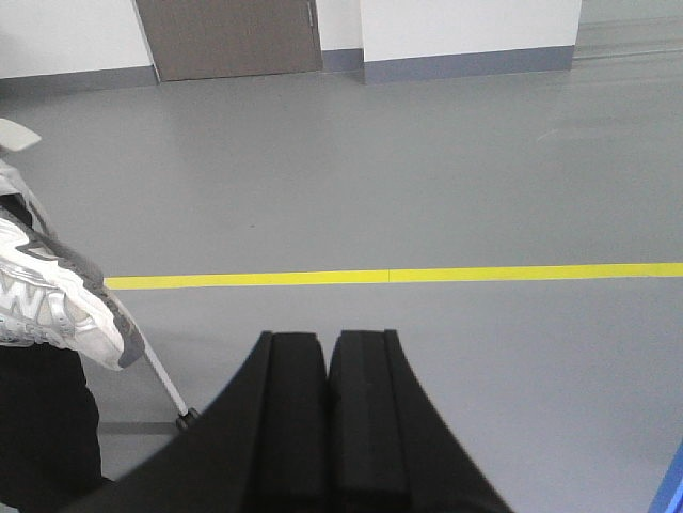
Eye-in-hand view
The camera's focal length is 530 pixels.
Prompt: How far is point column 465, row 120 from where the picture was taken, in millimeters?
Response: From the lens, point column 465, row 120 is about 2212 millimeters away.

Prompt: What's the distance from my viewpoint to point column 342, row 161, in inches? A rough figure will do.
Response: Seen from the camera, point column 342, row 161 lies at a depth of 81 inches.

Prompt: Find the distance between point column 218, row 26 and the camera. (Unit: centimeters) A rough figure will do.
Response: From the lens, point column 218, row 26 is about 284 centimeters away.

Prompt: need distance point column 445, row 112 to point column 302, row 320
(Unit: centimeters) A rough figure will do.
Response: Measured point to point, point column 445, row 112 and point column 302, row 320 are 132 centimeters apart.

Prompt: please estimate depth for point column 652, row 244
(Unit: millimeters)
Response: The camera is separated from point column 652, row 244 by 1452 millimeters.

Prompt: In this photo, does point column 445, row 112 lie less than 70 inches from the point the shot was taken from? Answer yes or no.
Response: no

